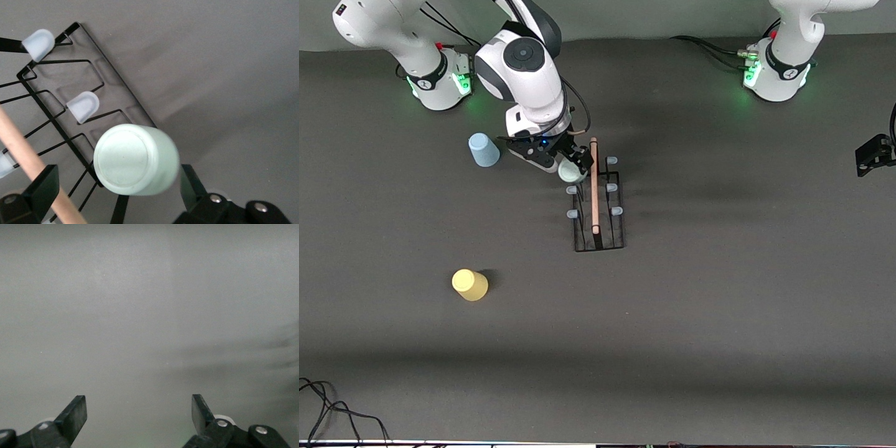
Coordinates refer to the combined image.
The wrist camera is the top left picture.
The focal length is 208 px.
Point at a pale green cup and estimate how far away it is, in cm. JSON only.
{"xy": [135, 160], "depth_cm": 16.1}
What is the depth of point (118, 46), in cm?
30.9
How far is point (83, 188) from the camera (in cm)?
34.9
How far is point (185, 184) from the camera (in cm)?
13.3
